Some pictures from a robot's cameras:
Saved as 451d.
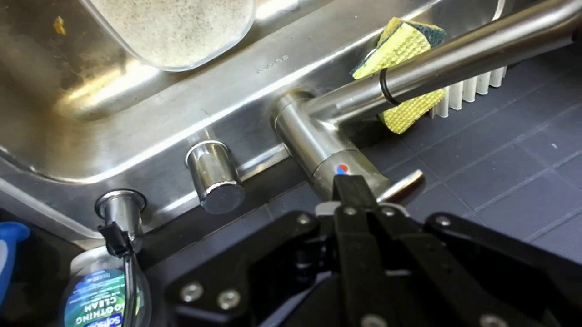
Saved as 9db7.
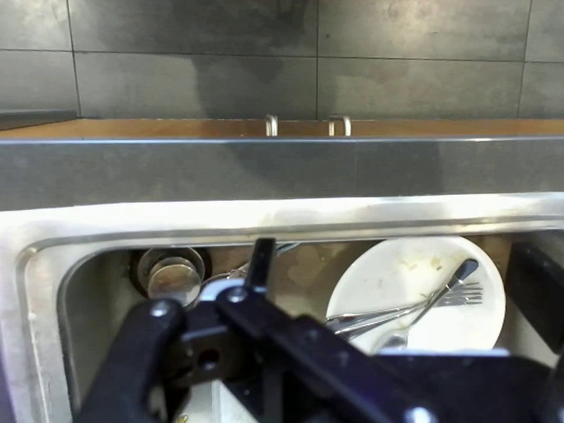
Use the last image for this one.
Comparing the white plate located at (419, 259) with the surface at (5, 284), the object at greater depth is the white plate located at (419, 259).
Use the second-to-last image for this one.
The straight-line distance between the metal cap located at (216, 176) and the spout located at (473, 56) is 8.7 inches.
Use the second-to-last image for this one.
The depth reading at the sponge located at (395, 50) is 12.0 inches.
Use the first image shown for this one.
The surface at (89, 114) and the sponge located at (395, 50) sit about 13.2 inches from each other.
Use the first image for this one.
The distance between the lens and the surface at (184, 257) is 17.1 inches.
